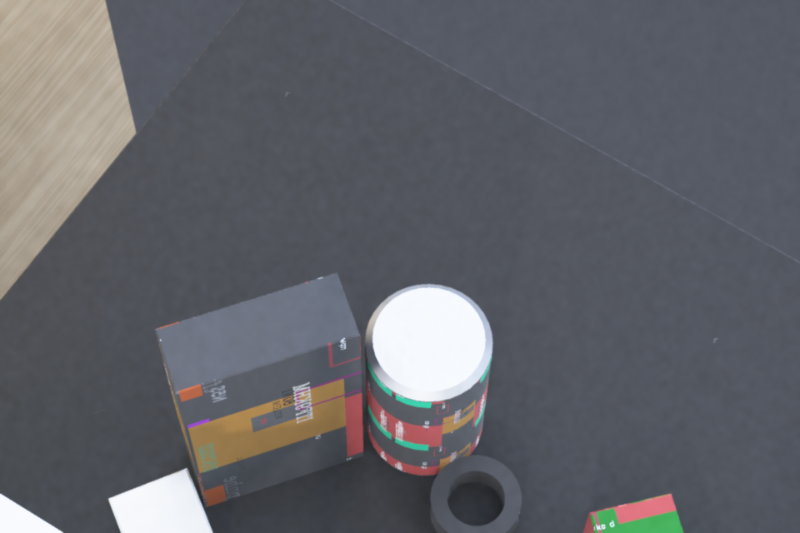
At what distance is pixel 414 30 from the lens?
84.52 inches

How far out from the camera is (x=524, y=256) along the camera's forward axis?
1156 millimetres

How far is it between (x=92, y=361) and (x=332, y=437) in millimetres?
161

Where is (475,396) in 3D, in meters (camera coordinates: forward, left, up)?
(1.013, -0.039, -0.068)

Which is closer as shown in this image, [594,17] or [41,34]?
[41,34]

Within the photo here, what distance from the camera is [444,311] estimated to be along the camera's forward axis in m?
1.01

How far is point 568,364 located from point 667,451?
76mm

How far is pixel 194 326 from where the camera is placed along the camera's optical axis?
945mm

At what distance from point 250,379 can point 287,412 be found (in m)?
0.06

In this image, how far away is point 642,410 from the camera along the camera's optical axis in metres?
1.11

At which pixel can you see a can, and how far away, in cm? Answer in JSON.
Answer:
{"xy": [427, 377], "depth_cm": 99.0}

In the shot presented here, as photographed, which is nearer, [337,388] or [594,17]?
[337,388]

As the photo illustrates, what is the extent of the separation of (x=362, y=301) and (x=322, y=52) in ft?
0.57

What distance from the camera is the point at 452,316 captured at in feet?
3.30

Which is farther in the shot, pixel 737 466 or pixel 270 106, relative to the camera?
pixel 270 106

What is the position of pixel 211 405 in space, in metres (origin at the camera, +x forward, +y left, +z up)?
(0.959, 0.093, -0.069)

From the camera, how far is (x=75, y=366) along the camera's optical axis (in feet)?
3.69

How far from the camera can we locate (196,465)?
3.362ft
